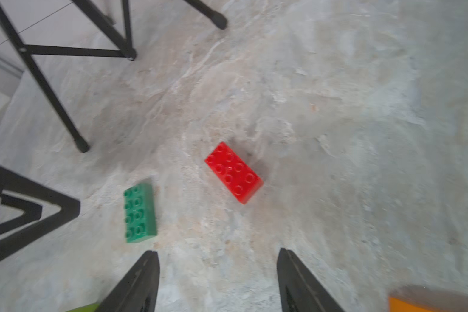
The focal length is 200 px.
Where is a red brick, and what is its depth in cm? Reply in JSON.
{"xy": [234, 172], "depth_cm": 21.8}
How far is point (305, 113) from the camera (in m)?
0.231
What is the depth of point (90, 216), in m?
0.307
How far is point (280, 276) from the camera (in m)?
0.090
